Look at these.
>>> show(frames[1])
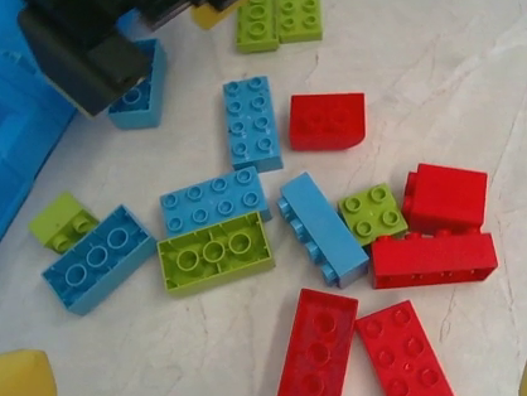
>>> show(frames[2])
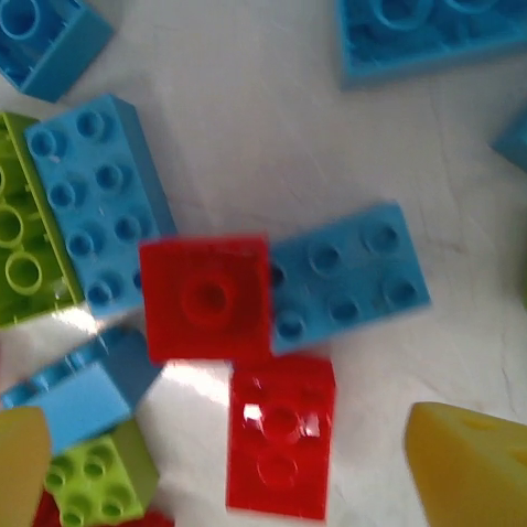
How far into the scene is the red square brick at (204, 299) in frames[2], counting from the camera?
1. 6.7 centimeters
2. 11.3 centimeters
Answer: 2
